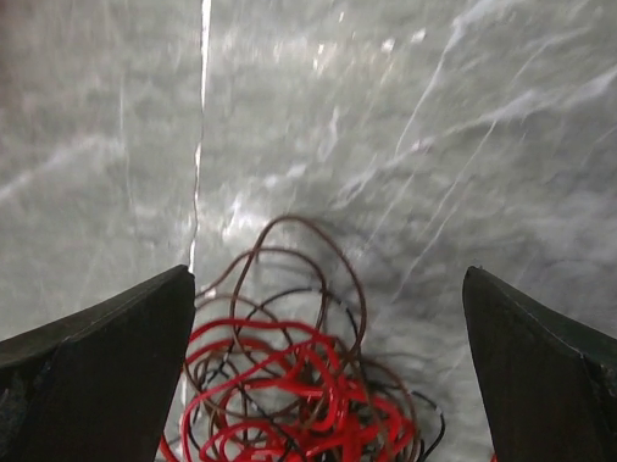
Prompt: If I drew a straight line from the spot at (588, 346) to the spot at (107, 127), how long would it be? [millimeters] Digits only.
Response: 189

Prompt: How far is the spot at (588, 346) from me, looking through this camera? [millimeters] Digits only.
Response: 81

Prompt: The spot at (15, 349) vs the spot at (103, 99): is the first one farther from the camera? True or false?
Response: false

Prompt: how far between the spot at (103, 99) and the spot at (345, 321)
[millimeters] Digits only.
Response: 133

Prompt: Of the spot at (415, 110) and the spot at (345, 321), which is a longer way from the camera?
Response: spot at (345, 321)

